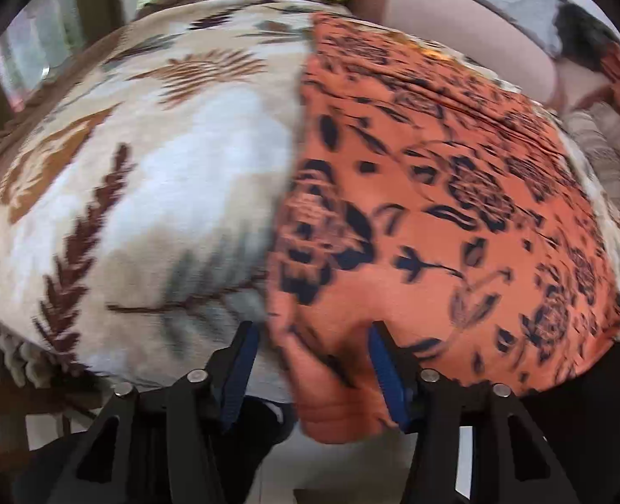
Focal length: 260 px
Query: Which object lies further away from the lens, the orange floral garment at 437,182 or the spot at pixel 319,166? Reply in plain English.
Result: Looks like the orange floral garment at 437,182.
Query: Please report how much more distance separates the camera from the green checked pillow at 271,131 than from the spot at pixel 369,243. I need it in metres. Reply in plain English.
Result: No green checked pillow in view, so I can't say.
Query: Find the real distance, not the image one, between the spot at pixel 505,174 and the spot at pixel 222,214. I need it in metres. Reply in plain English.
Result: Straight line: 0.237 m.
